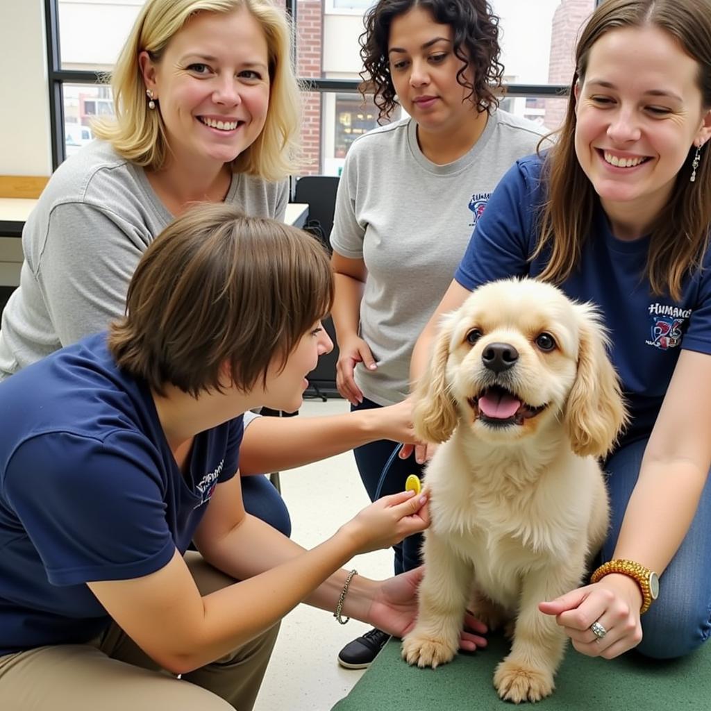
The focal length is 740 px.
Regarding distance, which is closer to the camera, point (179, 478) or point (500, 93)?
point (179, 478)

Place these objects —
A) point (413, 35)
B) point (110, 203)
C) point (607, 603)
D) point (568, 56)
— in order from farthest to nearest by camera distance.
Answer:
point (568, 56) → point (413, 35) → point (110, 203) → point (607, 603)

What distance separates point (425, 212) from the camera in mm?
1751

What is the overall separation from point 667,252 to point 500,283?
0.36 metres

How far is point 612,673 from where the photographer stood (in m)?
1.19

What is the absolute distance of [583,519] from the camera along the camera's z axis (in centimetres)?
109

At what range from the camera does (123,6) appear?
12.9 ft

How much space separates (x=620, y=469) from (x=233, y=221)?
2.71ft

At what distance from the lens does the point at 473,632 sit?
1.26 metres

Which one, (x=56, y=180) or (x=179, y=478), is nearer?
(x=179, y=478)

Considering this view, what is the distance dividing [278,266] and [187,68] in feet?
2.36

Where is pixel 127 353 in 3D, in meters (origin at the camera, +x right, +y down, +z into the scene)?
(-0.32, 0.00, 1.02)

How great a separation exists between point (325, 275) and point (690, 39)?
0.67 metres

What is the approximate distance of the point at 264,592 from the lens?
1109 mm

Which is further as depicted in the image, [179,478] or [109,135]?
[109,135]

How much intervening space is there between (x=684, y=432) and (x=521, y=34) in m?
3.26

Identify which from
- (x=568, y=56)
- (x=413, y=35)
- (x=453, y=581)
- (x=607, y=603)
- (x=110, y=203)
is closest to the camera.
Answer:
(x=607, y=603)

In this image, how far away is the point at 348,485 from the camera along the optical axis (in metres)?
2.96

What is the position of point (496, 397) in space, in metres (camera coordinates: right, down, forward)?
(0.20, 0.06, 1.07)

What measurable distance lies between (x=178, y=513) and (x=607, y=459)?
0.80m

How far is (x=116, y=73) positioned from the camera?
1.56 m

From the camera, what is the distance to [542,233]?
53.9 inches

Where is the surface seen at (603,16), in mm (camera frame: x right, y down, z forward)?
(403, -552, 1199)
